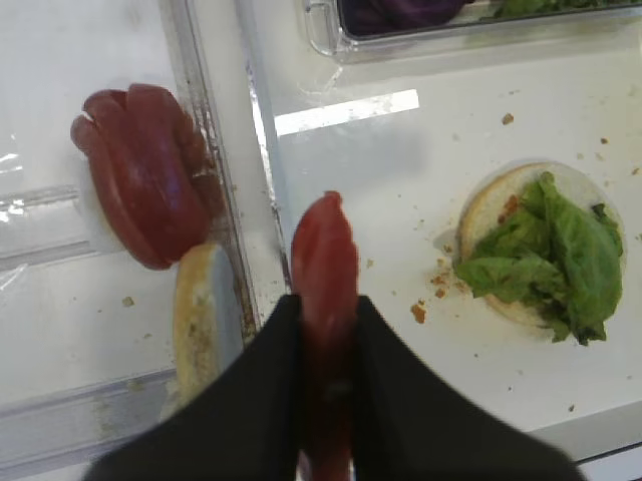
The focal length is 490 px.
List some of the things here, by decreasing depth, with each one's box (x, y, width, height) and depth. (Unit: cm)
round bread bun: [458, 162, 164, 166], 25.9 cm
clear plastic container: [0, 0, 256, 480], 24.8 cm
green lettuce leaf: [455, 172, 168, 173], 24.1 cm
clear plastic container: [301, 0, 341, 63], 21.8 cm
round bread bun: [174, 244, 69, 161], 17.6 cm

